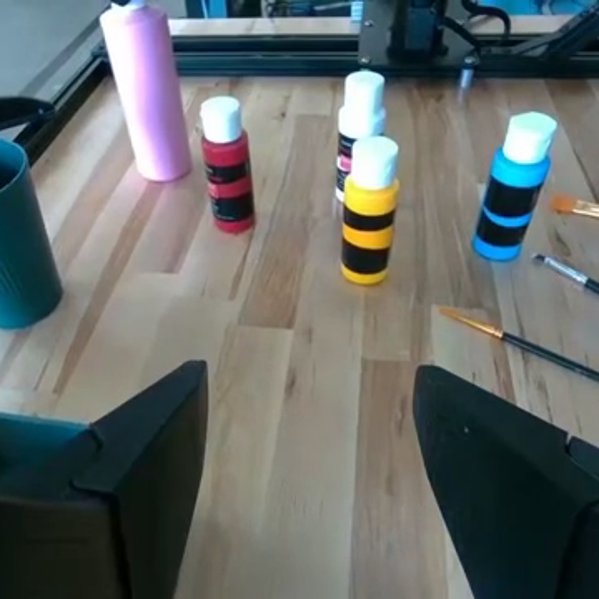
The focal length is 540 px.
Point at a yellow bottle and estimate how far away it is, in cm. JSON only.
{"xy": [370, 207], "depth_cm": 32.9}
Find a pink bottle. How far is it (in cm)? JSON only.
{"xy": [137, 34], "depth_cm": 38.9}
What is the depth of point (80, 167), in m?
0.507
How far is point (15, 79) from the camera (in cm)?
284.7
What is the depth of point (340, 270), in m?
0.388
